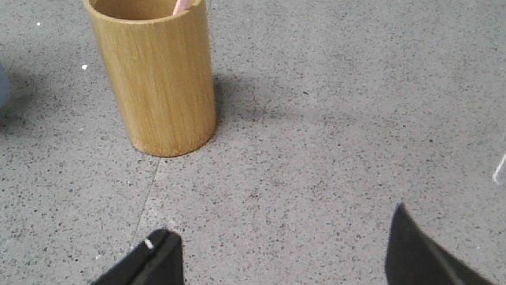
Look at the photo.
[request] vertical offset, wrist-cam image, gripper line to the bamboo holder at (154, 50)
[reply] 2.6 cm up.
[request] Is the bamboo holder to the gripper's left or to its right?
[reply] Left!
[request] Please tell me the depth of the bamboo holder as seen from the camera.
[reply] I'd estimate 29.0 cm.
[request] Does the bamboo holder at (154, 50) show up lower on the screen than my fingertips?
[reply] No.
